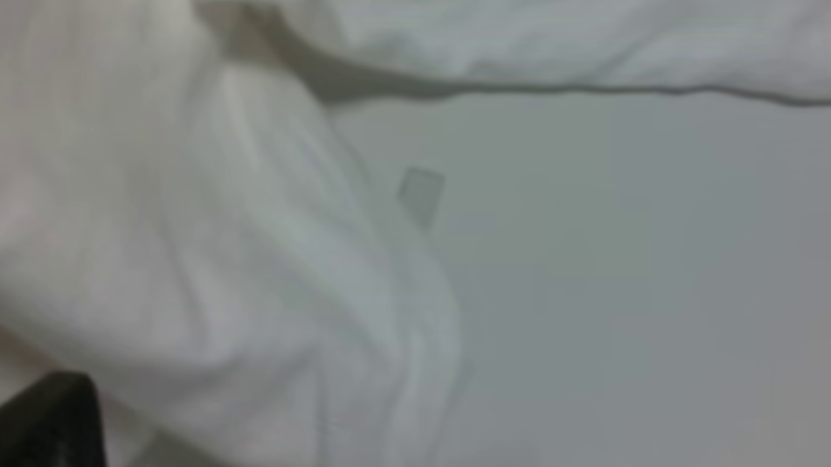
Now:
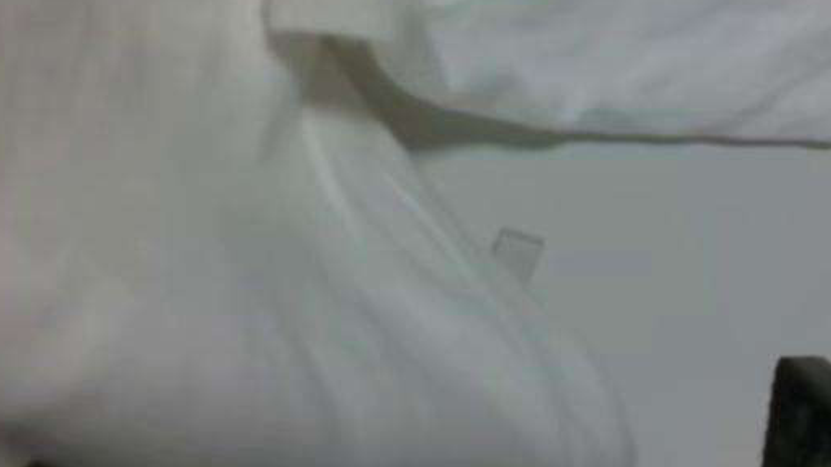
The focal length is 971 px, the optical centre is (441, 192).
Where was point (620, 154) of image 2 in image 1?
[505, 102]
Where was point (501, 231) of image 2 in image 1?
[408, 169]
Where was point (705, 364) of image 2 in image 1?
[591, 278]
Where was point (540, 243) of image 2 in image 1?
[441, 177]
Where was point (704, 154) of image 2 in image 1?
[577, 100]
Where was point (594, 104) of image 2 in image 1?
[478, 59]
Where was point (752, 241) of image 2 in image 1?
[624, 173]
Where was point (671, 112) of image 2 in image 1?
[545, 65]
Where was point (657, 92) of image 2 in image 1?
[531, 49]
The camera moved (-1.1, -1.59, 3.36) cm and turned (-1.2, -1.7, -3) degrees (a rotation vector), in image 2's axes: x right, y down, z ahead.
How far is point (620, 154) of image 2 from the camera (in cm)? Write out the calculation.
In image 1: (505, 102)
Lens distortion: small
With the camera's turn undone = (505, 102) rotated by (1.2, 1.7, 3) degrees = (539, 85)
Disparity in x = 539 - 620 = -81 px
Pixels from centre = 539 - 441 = 98 px
Depth = (focal length * move right - pixels from centre * move ahead) / disparity = (971 * (-1.1) - 98 * 3.36) / (-81) = (-1068.1 - 329.28) / (-81) = -1397.38 / (-81) = 17.3 cm
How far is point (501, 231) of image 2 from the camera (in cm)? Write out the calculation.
In image 1: (408, 169)
Lens distortion: small
With the camera's turn undone = (408, 169) rotated by (1.2, 1.7, 3) degrees = (439, 148)
Disparity in y = 148 - 231 = -83 px
Pixels from centre = 148 - 192 = -44 px
Depth = (focal length * move down - pixels from centre * move ahead) / disparity = (971 * (-1.59) - (-44) * 3.36) / (-83) = (-1543.89 - (-147.84)) / (-83) = -1396.05 / (-83) = 16.8 cm
